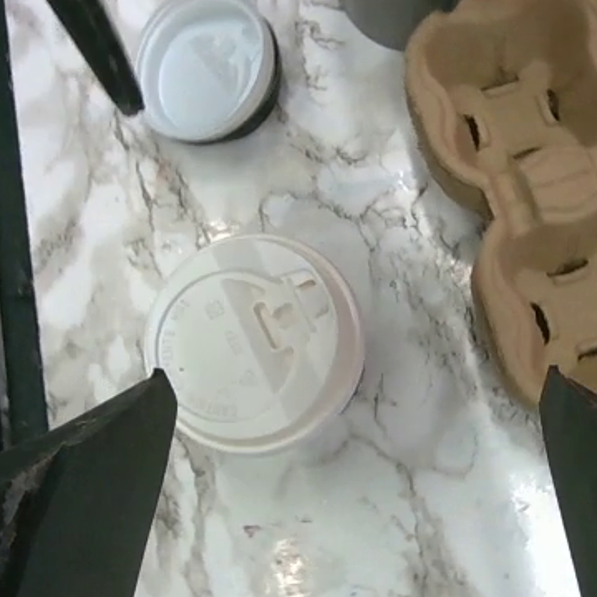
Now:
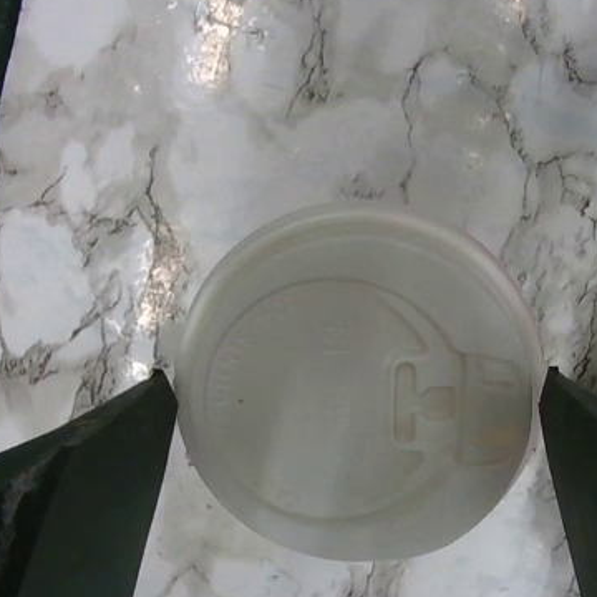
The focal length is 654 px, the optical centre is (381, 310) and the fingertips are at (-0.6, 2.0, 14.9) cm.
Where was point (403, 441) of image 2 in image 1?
[279, 347]
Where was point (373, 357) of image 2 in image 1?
[239, 309]
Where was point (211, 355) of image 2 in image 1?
[157, 351]
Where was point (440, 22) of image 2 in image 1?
[260, 180]
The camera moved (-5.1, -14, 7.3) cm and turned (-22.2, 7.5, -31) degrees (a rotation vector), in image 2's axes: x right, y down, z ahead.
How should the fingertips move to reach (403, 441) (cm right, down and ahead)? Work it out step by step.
Match in image 1: (279, 347)
Lens distortion: small
Corrected for the turn = (279, 347) rotated by (22.2, -7.5, 31) degrees = (249, 4)
Parallax in y = 4 - 441 = -437 px
Pixels from centre = 4 - 310 = -306 px
Depth = (focal length * move down - pixels from centre * move ahead) / parallax = (654 * (-14) - (-306) * 7.3) / (-437) = (-9156 - (-2233.8)) / (-437) = -6922.2 / (-437) = 15.8 cm
Right of the camera = (x - centre x) * depth / focal length = (403 - 381) * 15.8 / 654 = 0.5 cm
Down from the camera = (y - centre y) * depth / focal length = (441 - 310) * 15.8 / 654 = 3.2 cm
From the fingertips = (right, down, depth) - fingertips = (0.5, 3.2, 15.8) - (-0.6, 2.0, 14.9) = (1.1, 1.2, 0.9) cm
Between the fingers? maybe
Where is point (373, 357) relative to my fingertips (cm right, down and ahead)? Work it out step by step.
Match in image 1: (239, 309)
Lens distortion: small
Corrected for the turn = (239, 309) rotated by (22.2, -7.5, 31) degrees = (228, -63)
Parallax in y = -63 - 357 = -420 px
Pixels from centre = -63 - 310 = -373 px
Depth = (focal length * move down - pixels from centre * move ahead) / parallax = (654 * (-14) - (-373) * 7.3) / (-420) = (-9156 - (-2722.9)) / (-420) = -6433.1 / (-420) = 15.3 cm
Right of the camera = (x - centre x) * depth / focal length = (373 - 381) * 15.3 / 654 = -0.2 cm
Down from the camera = (y - centre y) * depth / focal length = (357 - 310) * 15.3 / 654 = 1.1 cm
From the fingertips = (right, down, depth) - fingertips = (-0.2, 1.1, 15.3) - (-0.6, 2.0, 14.9) = (0.4, -0.9, 0.4) cm
Between the fingers? maybe
